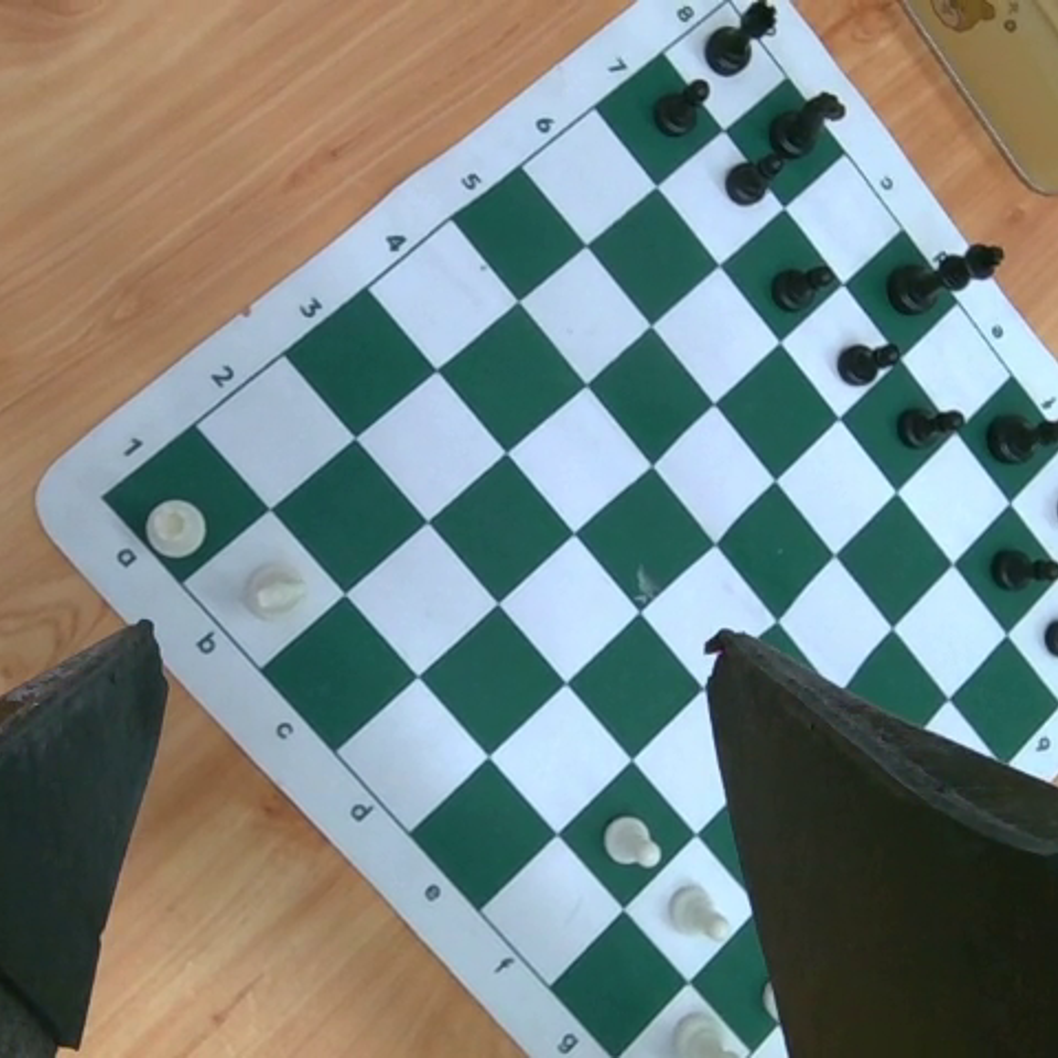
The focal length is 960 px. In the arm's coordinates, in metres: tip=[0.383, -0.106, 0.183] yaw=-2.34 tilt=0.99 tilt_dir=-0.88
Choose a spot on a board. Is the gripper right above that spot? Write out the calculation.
Board: at (598, 441)
Going straight down, the gripper lands at: (343, 635)
Error right in the image ≈ 0.089 m
Error up in the image ≈ 0.069 m
Image right, in the arm's axes = (cos(yaw), sin(yaw)) = (cos(-2.34), sin(-2.34)) = (-0.696, -0.718)
Image up, in the arm's axes = (-sin(yaw), cos(yaw)) = (0.718, -0.696)
Move = error right × image right + error up × image up = 0.089 × (-0.696, -0.718) + 0.069 × (0.718, -0.696) = (-0.012, -0.112) m
Goal = tip + move = (0.383, -0.106) + (-0.012, -0.112) = (0.371, -0.218) m
Distance to move = √((-0.012)² + (-0.112)²) = 0.113 m
Lined up (within 0.02 m)? 0.113 ≥ 0.02, so no
